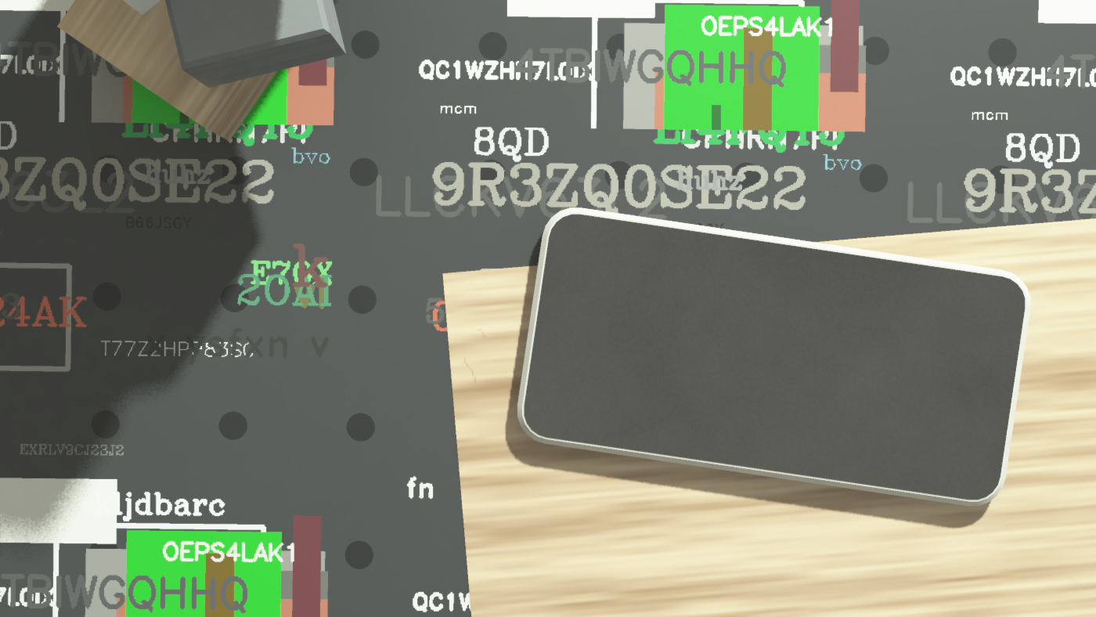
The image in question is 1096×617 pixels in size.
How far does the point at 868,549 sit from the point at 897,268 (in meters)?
0.085

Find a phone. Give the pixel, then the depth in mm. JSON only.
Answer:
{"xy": [773, 356], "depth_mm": 583}

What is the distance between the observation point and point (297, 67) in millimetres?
591

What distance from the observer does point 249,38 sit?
0.502 m

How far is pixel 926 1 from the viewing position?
1.941 feet

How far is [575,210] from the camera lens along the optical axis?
584 mm

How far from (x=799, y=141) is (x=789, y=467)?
9.8cm

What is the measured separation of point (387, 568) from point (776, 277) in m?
0.146

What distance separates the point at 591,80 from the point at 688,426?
108 millimetres

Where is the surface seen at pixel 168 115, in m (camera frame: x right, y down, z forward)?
(-0.114, -0.058, 0.591)

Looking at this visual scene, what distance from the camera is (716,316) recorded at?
58.3 cm

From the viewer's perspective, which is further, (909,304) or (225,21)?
(909,304)

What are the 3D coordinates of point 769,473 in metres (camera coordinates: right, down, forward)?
(0.066, 0.049, 0.583)

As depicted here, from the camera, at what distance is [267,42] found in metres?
0.502

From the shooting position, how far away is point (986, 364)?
0.583 meters

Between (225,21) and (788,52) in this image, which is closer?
(225,21)

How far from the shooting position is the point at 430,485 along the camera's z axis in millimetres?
591

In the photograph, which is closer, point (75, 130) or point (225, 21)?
point (225, 21)
